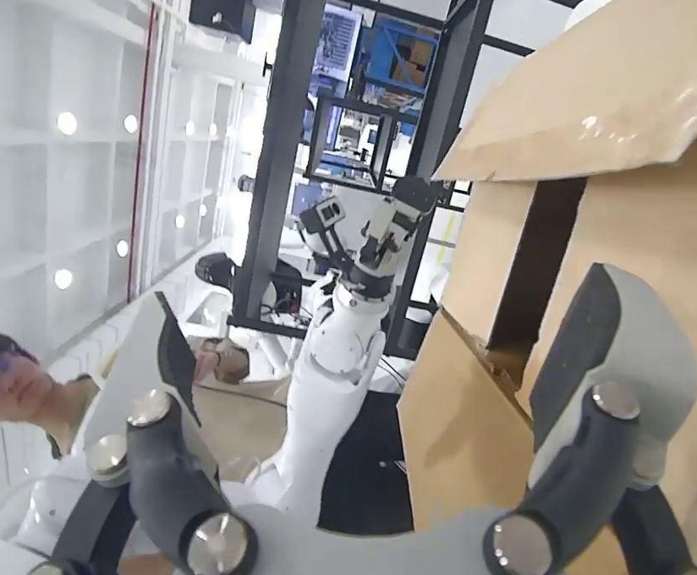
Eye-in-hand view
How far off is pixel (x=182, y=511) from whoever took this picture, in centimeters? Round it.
7
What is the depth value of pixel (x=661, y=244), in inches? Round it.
6
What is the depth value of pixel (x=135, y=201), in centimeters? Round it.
553
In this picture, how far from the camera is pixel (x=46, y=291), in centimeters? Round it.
463
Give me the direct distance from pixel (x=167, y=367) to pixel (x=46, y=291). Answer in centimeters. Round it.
554
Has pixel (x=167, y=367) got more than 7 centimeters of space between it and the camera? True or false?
True
